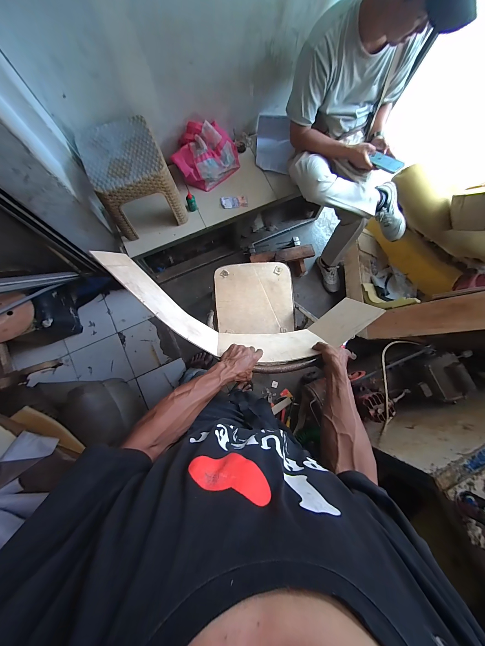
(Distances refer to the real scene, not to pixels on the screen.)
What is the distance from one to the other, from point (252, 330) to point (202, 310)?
0.54m

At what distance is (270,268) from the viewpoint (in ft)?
3.50

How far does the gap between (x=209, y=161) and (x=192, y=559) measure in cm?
125.4

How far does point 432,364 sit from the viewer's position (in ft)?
3.03

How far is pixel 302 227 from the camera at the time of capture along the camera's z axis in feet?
5.02

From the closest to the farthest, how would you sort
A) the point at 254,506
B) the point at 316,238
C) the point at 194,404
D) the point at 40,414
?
the point at 254,506, the point at 194,404, the point at 40,414, the point at 316,238

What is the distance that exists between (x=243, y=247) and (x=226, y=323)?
0.66 m

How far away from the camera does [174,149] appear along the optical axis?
3.426 ft

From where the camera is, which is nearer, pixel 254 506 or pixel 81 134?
pixel 254 506

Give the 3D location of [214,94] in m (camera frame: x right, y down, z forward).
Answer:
(-0.121, -0.989, 0.993)

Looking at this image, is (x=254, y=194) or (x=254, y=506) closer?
(x=254, y=506)

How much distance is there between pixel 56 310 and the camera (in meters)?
1.18

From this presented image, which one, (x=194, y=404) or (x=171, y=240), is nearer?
(x=194, y=404)

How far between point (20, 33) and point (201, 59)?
1.855 ft

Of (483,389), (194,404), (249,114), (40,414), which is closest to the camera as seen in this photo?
(194,404)

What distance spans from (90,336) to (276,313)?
1068mm

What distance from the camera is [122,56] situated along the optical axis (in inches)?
30.66

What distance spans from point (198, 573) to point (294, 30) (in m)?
1.54

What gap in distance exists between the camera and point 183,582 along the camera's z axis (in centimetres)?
15.5

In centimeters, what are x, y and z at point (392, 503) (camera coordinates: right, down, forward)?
(19.8, 23.8, 30.2)

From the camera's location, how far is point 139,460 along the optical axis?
32.6cm

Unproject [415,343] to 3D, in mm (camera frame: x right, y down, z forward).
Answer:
(795, 93, 1055)

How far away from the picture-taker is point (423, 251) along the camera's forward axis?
1.38 meters
